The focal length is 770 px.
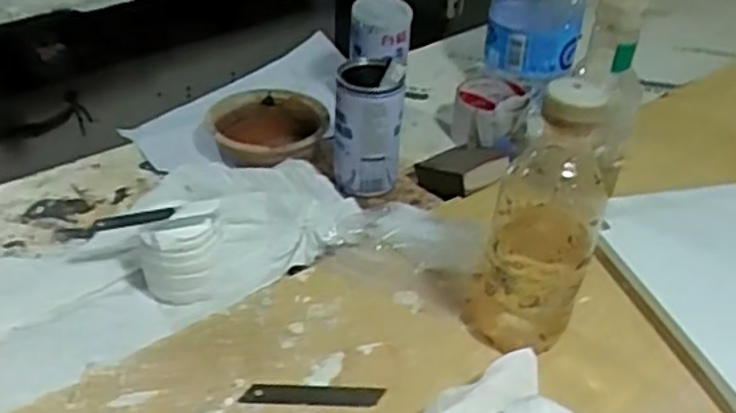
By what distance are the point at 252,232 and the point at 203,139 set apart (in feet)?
0.559

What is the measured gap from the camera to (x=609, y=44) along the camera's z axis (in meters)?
0.645

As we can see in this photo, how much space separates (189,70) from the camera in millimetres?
1686

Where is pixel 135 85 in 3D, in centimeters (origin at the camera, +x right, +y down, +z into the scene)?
(-48.5, -25.3, 161.6)

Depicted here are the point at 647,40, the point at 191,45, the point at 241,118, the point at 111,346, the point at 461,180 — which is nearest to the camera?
the point at 111,346

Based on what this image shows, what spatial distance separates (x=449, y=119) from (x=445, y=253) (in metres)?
0.293

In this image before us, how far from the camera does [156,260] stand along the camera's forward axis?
0.615 meters

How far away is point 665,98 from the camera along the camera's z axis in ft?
3.088

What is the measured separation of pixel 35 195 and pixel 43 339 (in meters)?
0.212

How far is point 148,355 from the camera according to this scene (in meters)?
0.579

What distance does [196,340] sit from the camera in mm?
594

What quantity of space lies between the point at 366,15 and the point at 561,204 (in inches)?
14.69

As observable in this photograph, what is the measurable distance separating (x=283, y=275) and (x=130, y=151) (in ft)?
0.911

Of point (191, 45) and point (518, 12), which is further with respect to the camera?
point (191, 45)

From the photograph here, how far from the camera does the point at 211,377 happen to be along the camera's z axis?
0.563 meters

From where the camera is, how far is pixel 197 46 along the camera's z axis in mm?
1598

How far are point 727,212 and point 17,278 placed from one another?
62.6cm

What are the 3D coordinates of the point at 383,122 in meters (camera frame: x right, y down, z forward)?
(0.014, -0.078, 0.717)

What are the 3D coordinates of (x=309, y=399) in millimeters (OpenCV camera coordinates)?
(-42, 138, 553)

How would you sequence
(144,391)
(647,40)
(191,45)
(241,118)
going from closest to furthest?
(144,391), (241,118), (647,40), (191,45)

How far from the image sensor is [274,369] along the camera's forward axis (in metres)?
0.573

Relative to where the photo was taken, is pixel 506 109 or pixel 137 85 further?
pixel 137 85

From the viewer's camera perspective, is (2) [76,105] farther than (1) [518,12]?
Yes
